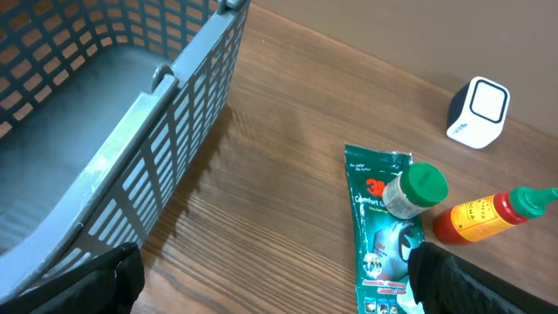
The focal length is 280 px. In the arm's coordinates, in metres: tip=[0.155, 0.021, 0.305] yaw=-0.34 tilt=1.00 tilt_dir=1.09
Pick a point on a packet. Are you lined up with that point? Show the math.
Packet: at (388, 235)
Spot straight below the gripper: (225, 304)
Offset right in the image ≈ 0.246 m
Offset up in the image ≈ 0.100 m
Image right, in the arm's axes = (cos(yaw), sin(yaw)) = (cos(-0.34), sin(-0.34)) = (0.943, -0.333)
Image up, in the arm's axes = (-sin(yaw), cos(yaw)) = (0.333, 0.943)
Move = offset right * image right + offset up * image up = 0.246 * (0.943, -0.333) + 0.100 * (0.333, 0.943) = (0.265, 0.012) m
New position = tip + move = (0.155, 0.021) + (0.265, 0.012) = (0.420, 0.033) m
Length of the move = sqrt(0.265^2 + 0.012^2) = 0.265 m
Lined up (within 0.02 m)? 0.265 >= 0.02, so no
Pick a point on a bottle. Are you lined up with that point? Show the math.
Bottle: at (479, 218)
Spot straight below the gripper: (225, 304)
Offset right in the image ≈ 0.349 m
Offset up in the image ≈ 0.111 m
Image right, in the arm's axes = (cos(yaw), sin(yaw)) = (cos(-0.34), sin(-0.34)) = (0.943, -0.333)
Image up, in the arm's axes = (-sin(yaw), cos(yaw)) = (0.333, 0.943)
Move = offset right * image right + offset up * image up = 0.349 * (0.943, -0.333) + 0.111 * (0.333, 0.943) = (0.366, -0.012) m
New position = tip + move = (0.155, 0.021) + (0.366, -0.012) = (0.521, 0.009) m
Length of the move = sqrt(0.366^2 + (-0.012)^2) = 0.366 m
Lined up (within 0.02 m)? 0.366 >= 0.02, so no
